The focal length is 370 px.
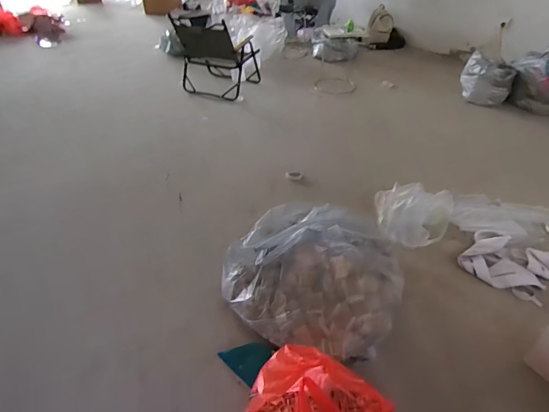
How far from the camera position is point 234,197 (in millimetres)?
2068

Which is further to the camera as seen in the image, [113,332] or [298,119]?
[298,119]

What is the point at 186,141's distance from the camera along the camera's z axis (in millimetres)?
2408

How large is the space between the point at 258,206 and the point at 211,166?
347 millimetres

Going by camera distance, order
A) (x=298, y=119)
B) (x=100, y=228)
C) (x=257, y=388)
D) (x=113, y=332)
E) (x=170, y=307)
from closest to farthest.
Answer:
(x=257, y=388) < (x=113, y=332) < (x=100, y=228) < (x=170, y=307) < (x=298, y=119)

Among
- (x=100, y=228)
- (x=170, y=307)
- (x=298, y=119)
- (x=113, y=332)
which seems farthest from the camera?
(x=298, y=119)

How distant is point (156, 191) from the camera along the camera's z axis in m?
1.738

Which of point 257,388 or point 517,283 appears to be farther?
point 517,283

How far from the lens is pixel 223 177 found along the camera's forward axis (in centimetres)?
211.9

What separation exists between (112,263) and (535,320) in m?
1.577

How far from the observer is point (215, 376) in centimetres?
158.1

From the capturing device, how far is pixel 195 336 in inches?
60.45

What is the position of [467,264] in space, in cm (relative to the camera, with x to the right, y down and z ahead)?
(82.8, 24.9, 160.3)

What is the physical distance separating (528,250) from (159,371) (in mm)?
1605

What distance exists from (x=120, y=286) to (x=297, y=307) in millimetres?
636

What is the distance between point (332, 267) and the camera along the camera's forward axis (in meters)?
1.344

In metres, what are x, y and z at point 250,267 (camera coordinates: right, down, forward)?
(-0.098, 0.248, 1.496)

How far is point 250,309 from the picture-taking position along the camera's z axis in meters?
1.349

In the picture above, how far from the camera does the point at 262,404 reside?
917 millimetres

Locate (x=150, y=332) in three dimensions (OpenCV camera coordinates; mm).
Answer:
(-454, 463, 1366)

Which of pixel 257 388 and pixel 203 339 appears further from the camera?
pixel 203 339

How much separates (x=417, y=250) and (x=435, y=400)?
65.9cm

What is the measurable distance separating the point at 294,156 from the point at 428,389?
1.668 m
